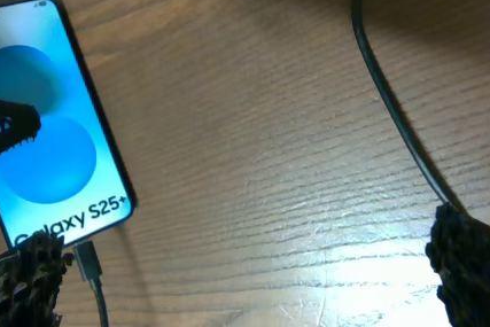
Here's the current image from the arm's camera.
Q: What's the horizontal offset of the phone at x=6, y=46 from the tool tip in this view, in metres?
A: 0.14 left
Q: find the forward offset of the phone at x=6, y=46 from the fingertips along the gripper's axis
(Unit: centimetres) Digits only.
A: 16
